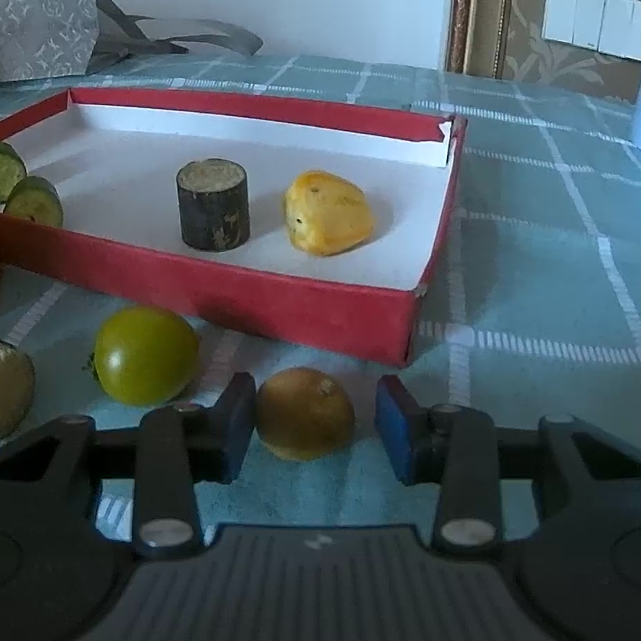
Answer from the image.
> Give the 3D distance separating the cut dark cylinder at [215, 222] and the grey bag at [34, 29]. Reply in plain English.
From the cut dark cylinder at [215, 222] to the grey bag at [34, 29] it is 18.8 inches.
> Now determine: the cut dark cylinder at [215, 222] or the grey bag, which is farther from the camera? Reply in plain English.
For the cut dark cylinder at [215, 222] versus the grey bag, the deeper object is the grey bag.
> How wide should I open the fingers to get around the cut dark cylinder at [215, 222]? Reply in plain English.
Width-wise, the cut dark cylinder at [215, 222] comes in at 1.3 inches.
